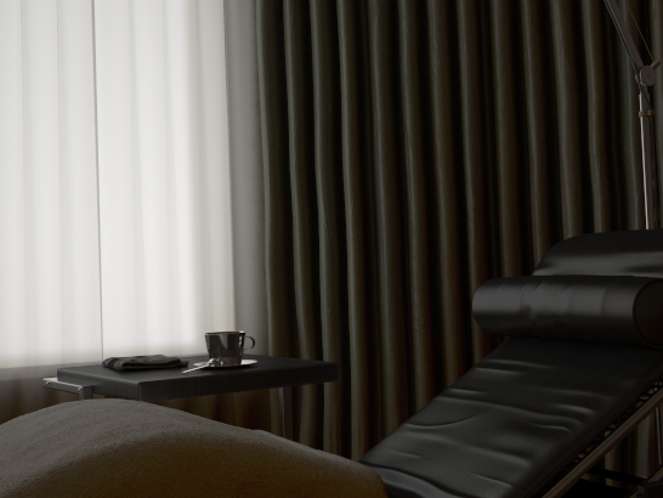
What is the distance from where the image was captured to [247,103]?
140 inches

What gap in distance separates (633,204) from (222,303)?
1.35 metres

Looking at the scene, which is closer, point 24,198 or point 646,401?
point 646,401

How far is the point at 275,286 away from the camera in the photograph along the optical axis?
347cm

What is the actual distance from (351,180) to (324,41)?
0.46m

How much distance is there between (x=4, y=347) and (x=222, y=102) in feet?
3.41

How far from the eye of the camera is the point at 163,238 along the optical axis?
3446mm

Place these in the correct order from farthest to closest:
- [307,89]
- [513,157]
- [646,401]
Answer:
1. [307,89]
2. [513,157]
3. [646,401]

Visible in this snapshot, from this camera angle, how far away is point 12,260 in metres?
3.26

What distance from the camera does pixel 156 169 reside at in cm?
346

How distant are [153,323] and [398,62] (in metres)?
1.14

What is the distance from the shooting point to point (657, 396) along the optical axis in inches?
75.8

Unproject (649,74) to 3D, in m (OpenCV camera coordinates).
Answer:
(0.78, -0.43, 2.60)

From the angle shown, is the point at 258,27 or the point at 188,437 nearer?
the point at 188,437

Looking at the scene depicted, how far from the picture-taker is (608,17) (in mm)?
3180

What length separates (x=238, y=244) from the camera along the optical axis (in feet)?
11.5

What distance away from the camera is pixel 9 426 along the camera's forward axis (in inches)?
75.9

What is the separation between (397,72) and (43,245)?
1224 millimetres

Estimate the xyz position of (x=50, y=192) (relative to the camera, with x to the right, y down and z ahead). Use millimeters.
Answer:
(-862, -175, 3319)

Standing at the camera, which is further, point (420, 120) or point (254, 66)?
point (254, 66)

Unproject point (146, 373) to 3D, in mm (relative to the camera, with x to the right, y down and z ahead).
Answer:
(-418, 280, 2453)

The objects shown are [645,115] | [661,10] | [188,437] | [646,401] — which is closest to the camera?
[188,437]

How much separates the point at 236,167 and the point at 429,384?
0.95 m
